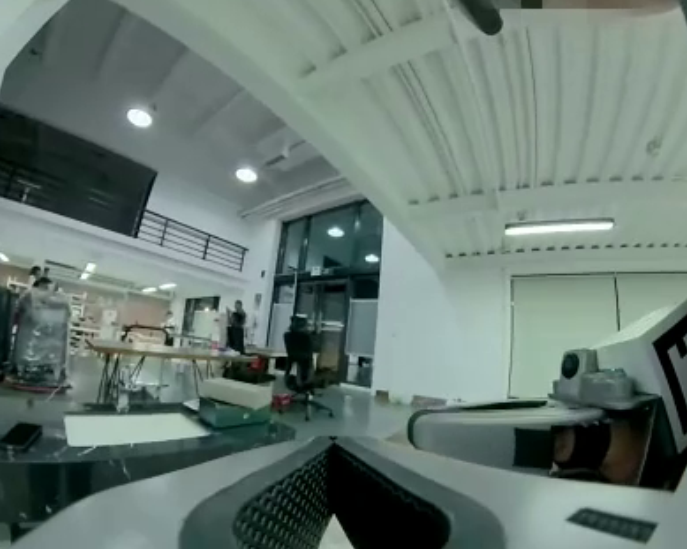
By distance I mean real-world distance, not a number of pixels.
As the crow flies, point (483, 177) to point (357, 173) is 1.26 meters.
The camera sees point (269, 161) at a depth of 5.45 meters.
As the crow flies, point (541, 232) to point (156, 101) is 6.54 meters.
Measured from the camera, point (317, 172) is 6.13 meters away.
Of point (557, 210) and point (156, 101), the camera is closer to point (557, 210).
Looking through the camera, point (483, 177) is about 2.45 meters away.
